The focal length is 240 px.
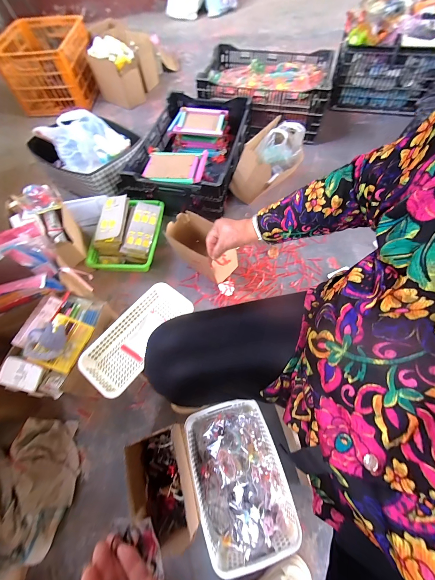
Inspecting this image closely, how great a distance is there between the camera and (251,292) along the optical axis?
0.869 metres

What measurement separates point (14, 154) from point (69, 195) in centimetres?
57.2

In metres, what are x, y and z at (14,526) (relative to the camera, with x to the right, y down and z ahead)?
(-0.441, 0.513, 0.530)

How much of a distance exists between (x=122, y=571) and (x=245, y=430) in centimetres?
43.5

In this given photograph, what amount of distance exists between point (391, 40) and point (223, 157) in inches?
37.96

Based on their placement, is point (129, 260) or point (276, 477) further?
point (129, 260)

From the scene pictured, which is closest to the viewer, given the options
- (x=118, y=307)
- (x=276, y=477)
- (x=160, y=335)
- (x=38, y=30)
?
(x=160, y=335)

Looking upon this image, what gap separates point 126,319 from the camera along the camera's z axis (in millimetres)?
602

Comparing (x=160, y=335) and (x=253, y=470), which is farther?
(x=253, y=470)

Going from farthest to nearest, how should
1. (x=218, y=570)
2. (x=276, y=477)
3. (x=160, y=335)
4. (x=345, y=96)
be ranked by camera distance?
1. (x=345, y=96)
2. (x=276, y=477)
3. (x=218, y=570)
4. (x=160, y=335)

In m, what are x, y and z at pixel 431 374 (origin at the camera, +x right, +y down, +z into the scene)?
(0.142, 0.056, 0.162)

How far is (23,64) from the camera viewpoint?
132.8cm

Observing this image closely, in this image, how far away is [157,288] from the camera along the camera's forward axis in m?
0.631

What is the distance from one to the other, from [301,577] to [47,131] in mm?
1636

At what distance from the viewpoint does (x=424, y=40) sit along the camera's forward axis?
3.712 ft

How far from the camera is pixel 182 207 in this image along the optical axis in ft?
3.371

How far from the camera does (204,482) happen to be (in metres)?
0.581

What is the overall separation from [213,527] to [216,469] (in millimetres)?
105

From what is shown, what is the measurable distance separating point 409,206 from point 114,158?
3.612 feet

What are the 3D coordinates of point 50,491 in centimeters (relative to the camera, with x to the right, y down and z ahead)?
(-40.3, 48.7, 59.0)

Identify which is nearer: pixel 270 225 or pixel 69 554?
pixel 270 225

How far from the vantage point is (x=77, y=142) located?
1025 millimetres

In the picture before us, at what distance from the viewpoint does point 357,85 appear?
129.7 centimetres
